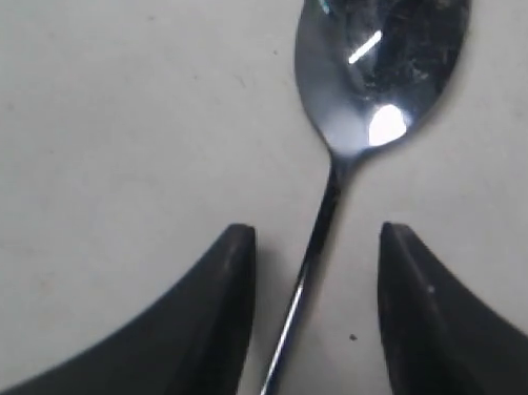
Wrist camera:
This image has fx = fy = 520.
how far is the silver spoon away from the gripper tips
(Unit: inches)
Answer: 2.3in.
